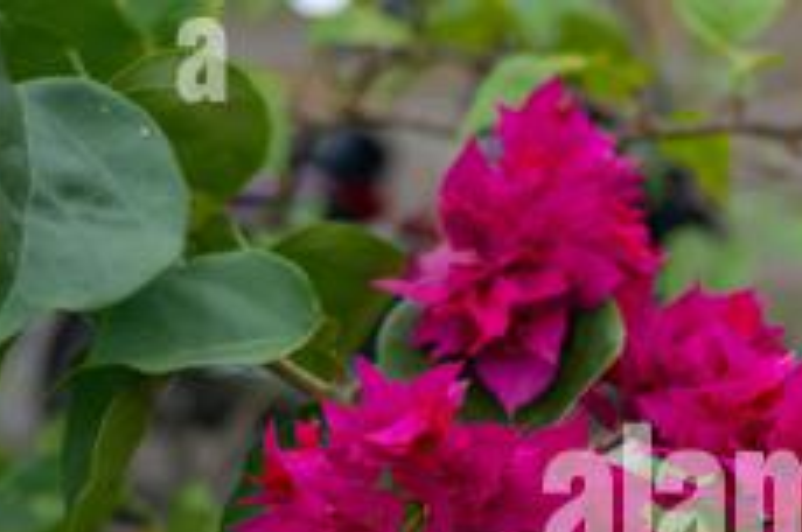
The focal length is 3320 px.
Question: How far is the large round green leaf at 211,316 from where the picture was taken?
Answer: 94.6 cm.

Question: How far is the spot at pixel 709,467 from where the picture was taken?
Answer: 93.5 cm.

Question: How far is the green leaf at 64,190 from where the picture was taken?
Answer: 90.1 cm.

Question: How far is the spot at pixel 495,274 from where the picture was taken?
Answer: 100.7 cm.

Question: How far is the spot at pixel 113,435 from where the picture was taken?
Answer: 97.3 cm.

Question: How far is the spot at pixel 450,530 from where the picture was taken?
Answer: 92.8 cm.

